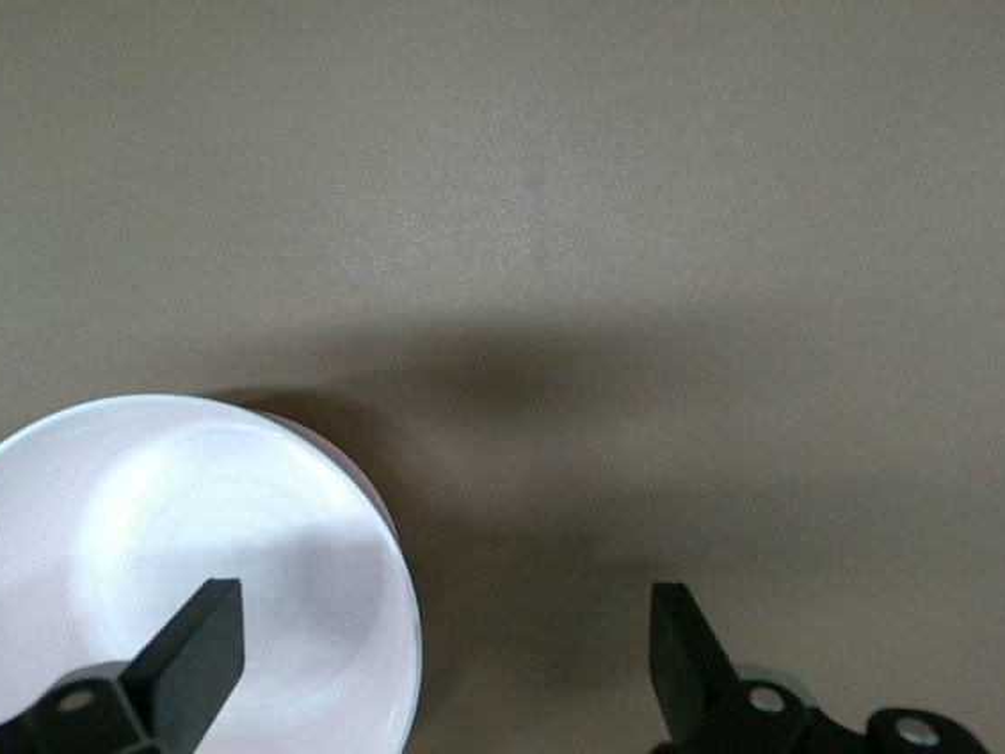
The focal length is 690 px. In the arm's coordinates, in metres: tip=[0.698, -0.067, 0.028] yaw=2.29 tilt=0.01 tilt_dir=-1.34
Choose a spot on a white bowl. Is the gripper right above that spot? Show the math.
White bowl: at (73, 539)
Where the gripper would land: (458, 539)
Offset right in the picture: about -0.110 m
Offset up in the picture: about 0.003 m
Picture right, in the arm's axes = (cos(yaw), sin(yaw)) = (cos(2.29), sin(2.29)) = (-0.659, 0.752)
Picture up, in the arm's axes = (-sin(yaw), cos(yaw)) = (-0.752, -0.659)
Move = offset right * picture right + offset up * picture up = -0.110 * (-0.659, 0.752) + 0.003 * (-0.752, -0.659) = (0.070, -0.085) m
New position = tip + move = (0.698, -0.067) + (0.070, -0.085) = (0.768, -0.152) m
Length of the move = sqrt(0.070^2 + (-0.085)^2) = 0.110 m
Lined up (within 0.02 m)? 0.110 >= 0.02, so no
